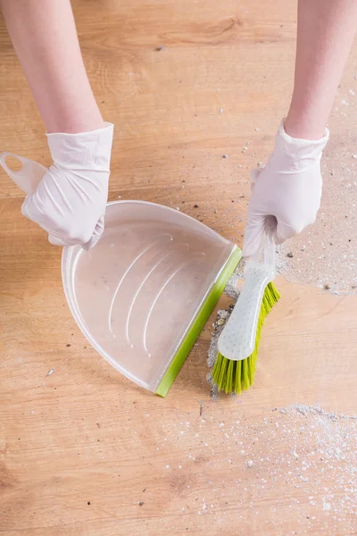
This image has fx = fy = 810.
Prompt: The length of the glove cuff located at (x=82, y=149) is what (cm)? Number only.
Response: 7.4

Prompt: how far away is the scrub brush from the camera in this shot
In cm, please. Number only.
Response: 102.4

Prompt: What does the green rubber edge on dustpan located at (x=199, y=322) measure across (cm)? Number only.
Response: 1.3

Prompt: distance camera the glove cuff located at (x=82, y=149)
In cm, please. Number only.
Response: 98.9

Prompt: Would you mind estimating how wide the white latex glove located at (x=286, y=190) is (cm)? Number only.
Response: 9.1

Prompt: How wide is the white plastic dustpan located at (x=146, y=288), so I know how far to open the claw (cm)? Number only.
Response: 23.3

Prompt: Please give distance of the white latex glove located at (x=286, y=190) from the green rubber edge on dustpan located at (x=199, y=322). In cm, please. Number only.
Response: 21.3

